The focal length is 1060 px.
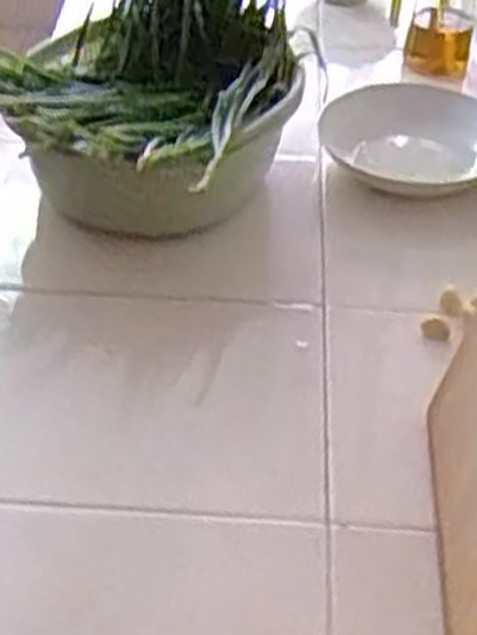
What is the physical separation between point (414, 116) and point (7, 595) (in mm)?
745

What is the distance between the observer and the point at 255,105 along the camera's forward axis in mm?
1064

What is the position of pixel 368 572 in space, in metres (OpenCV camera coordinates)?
(0.093, 0.182, 0.748)

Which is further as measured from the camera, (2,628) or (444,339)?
(444,339)

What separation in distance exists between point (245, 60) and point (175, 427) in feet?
1.285

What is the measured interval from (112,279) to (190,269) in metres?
0.076

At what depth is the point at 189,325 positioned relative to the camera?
101.6 centimetres

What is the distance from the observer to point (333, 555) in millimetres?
759

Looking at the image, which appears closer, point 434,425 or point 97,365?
point 434,425

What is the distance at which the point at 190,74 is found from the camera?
1.160 meters

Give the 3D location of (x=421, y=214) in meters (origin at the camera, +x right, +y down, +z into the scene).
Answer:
(0.187, -0.104, 1.114)

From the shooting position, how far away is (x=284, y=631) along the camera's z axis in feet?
2.299

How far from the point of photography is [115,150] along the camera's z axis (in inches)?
37.33

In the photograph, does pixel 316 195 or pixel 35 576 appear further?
pixel 316 195

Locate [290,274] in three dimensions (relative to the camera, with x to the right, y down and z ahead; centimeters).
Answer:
(5.7, -4.7, 120.5)

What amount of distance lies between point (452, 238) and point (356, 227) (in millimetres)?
113

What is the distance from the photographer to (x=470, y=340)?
2.623 feet

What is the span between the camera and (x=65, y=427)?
0.953m

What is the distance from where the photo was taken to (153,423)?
1.011 metres

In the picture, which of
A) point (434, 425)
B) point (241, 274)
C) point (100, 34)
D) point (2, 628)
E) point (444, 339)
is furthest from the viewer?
point (100, 34)

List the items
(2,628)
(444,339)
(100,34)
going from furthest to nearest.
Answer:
(100,34), (444,339), (2,628)

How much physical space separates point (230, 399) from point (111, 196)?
0.219 m

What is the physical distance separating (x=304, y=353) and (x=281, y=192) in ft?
0.901
